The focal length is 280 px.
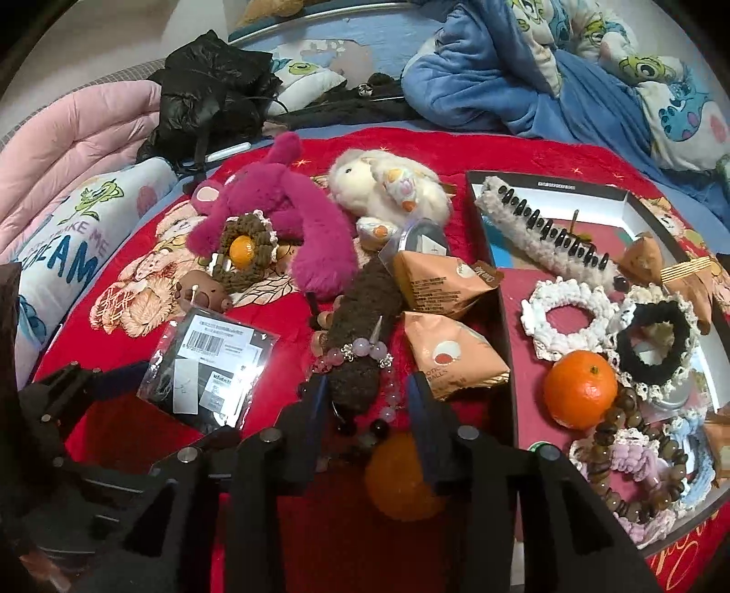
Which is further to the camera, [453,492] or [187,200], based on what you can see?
[187,200]

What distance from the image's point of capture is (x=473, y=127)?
1.714 ft

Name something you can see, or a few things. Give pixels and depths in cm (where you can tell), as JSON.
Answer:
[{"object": "brown plush", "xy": [361, 319], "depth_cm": 13.7}, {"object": "pink bead bracelet", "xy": [361, 354]}, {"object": "white plush", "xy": [388, 192], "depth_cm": 17.0}, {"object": "black-walled tray", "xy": [504, 329], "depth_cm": 11.6}, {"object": "orange", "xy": [402, 475], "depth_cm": 9.1}, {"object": "magenta plush", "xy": [292, 215], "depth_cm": 21.1}]

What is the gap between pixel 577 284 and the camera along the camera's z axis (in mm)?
149

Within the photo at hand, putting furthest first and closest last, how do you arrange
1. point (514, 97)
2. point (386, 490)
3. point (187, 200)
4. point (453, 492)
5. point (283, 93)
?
1. point (283, 93)
2. point (514, 97)
3. point (187, 200)
4. point (386, 490)
5. point (453, 492)

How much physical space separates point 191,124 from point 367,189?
71.5 cm

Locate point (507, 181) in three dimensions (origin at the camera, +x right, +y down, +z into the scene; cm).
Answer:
(14.7, -13.1, 24.0)

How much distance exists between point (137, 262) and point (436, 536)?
40.4cm

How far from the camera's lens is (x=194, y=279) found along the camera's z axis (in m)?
0.183

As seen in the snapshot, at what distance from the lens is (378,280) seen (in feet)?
0.495

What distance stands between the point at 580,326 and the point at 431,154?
0.354 m

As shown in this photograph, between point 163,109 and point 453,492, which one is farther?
point 163,109

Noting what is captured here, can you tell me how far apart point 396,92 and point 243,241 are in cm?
82.6

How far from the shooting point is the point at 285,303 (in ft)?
0.630

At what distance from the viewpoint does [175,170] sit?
0.510 m

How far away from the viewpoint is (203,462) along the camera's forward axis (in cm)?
6.2

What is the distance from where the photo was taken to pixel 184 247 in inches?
10.81

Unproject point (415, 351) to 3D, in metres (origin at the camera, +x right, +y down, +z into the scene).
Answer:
(0.023, 0.019, 0.122)
